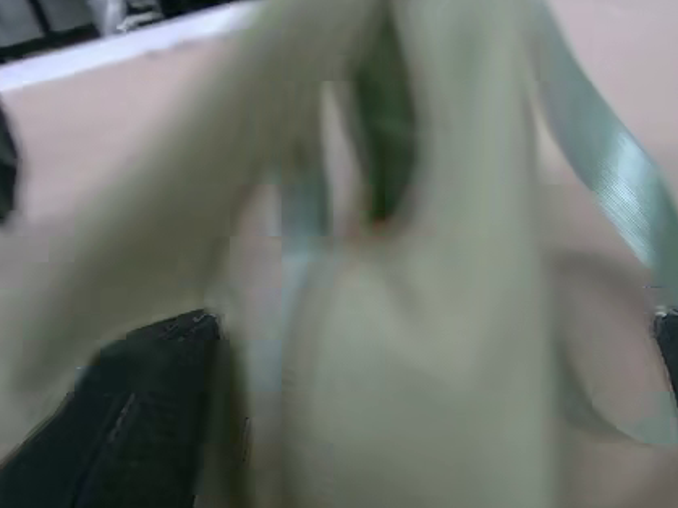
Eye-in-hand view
(1) How far away does the point at (186, 432) sit from the point where this was shot?
1: 4.9 inches
2: 3.3 inches
Solution: 2
(2) Does the point at (199, 364) lie farther from the camera than the point at (123, 453)?
1: Yes
2: No
Solution: 1
(3) How far from the camera would you say the point at (127, 411) is?
1: 0.9 inches
2: 0.5 inches
3: 1.6 inches
4: 2.7 inches
Solution: 4
